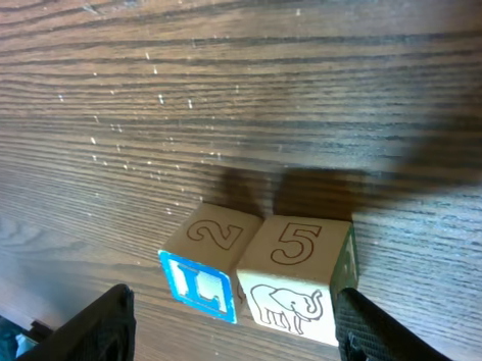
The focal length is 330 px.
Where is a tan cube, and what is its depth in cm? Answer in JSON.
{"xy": [299, 260], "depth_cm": 10.2}
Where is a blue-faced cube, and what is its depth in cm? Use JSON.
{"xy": [203, 249], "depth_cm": 12.0}
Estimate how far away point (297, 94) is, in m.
0.097
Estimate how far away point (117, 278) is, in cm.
23.4
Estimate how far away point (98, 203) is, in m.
0.187
